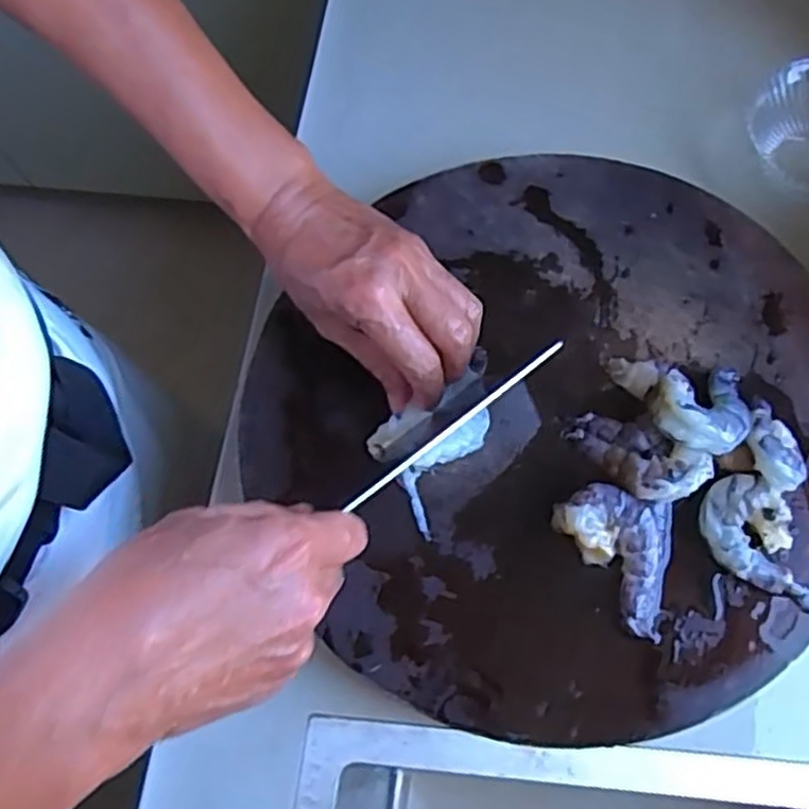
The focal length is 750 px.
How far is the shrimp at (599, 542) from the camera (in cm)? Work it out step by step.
Edge pixels: (631, 495), (632, 634)
Real span ~ 7.8 cm
Span in the image = sqrt((632 - 631)**2 + (634 - 495)**2) = 139 px
Distance from the camera = focal length * real span / span in the image = 750 * 7.8 / 139 = 42.1 cm
